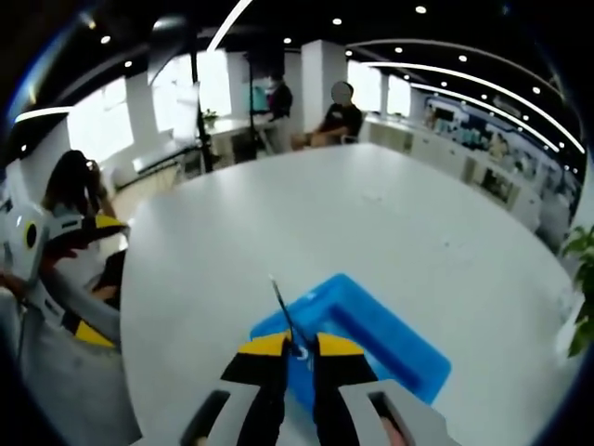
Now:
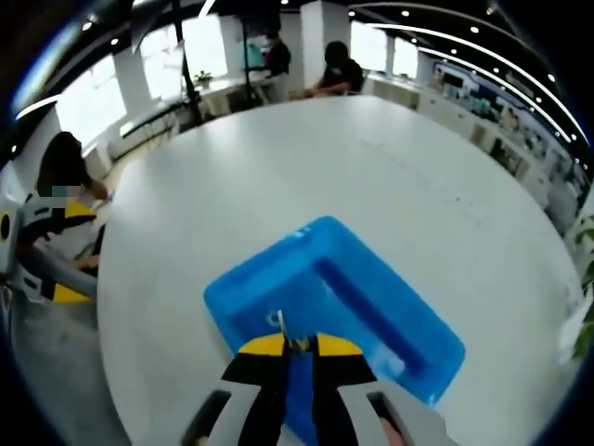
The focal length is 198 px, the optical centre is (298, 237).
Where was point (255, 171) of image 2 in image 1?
[268, 224]
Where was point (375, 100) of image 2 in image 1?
[372, 148]
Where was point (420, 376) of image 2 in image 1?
[415, 390]
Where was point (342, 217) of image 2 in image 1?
[345, 268]
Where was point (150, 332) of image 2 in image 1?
[175, 363]
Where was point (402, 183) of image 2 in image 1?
[397, 233]
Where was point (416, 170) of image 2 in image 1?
[409, 219]
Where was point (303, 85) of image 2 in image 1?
[304, 128]
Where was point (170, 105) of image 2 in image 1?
[183, 148]
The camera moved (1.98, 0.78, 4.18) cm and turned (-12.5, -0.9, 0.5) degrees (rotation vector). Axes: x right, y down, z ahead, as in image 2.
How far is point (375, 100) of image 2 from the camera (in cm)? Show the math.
Same point in image 1: (372, 148)
Lens distortion: too large to triangulate
Estimated depth ≈ 71.2 cm
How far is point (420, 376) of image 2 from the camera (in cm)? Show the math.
Same point in image 1: (415, 390)
Lens distortion: too large to triangulate
Estimated depth ≈ 11.3 cm
